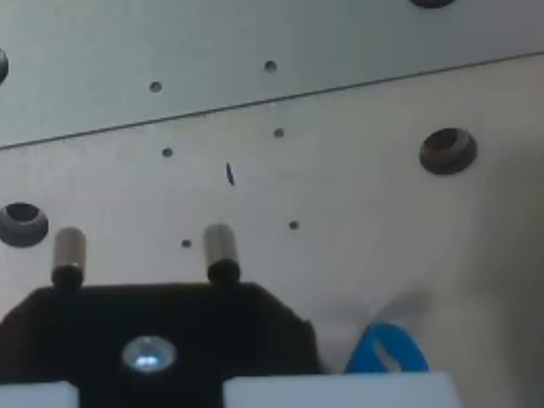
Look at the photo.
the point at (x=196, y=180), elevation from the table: 0.0 cm.
